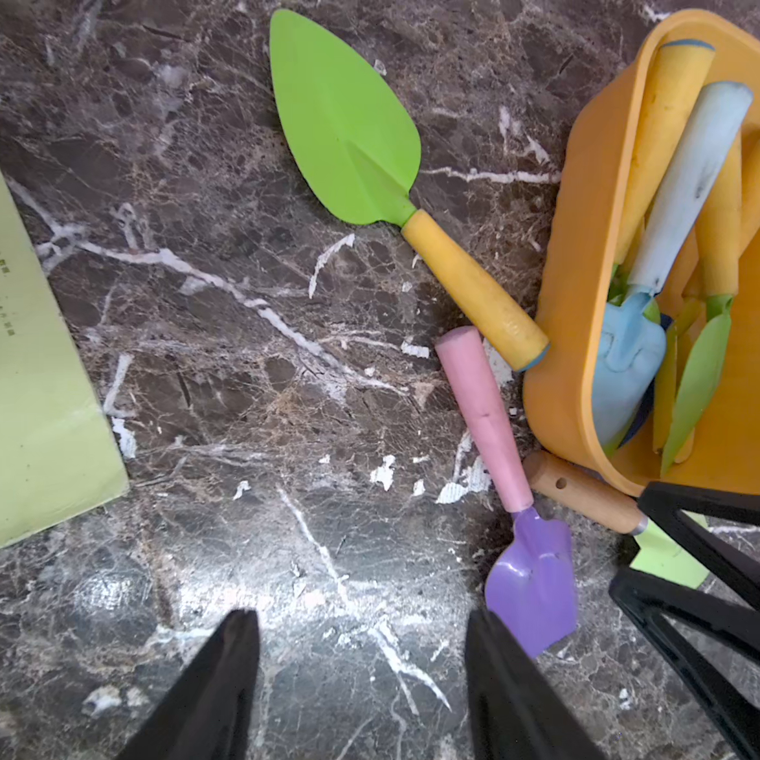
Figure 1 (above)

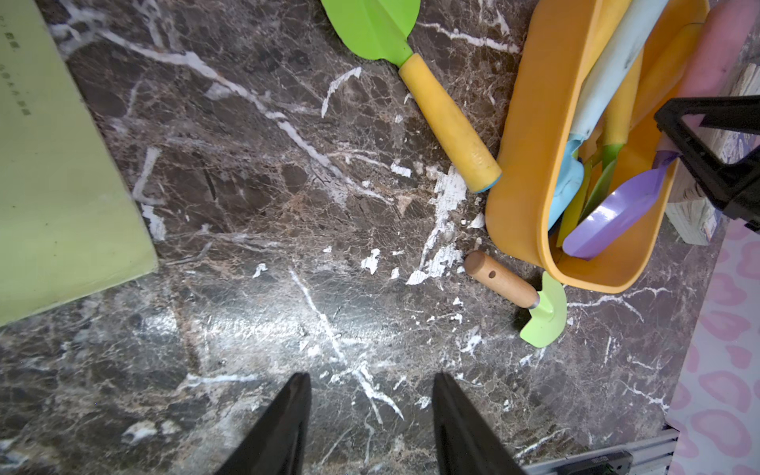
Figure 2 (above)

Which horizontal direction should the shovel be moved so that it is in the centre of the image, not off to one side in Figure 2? left
